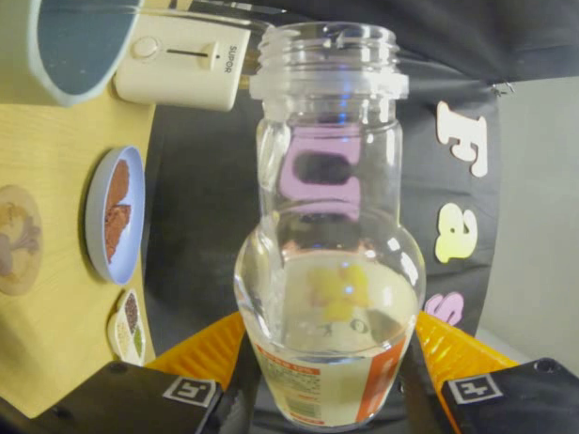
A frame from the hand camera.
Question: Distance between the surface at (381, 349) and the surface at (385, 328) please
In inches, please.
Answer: About 0.4 inches.

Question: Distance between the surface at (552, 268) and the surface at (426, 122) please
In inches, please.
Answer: About 54.1 inches.

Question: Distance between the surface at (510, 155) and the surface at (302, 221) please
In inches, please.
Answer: About 82.7 inches.

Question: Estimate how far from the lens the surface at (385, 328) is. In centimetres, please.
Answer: Close to 8.3 centimetres.

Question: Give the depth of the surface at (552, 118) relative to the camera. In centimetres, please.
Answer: The camera is 122.9 centimetres from the surface at (552, 118).

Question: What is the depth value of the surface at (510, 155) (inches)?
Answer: The surface at (510, 155) sits about 62.1 inches away.

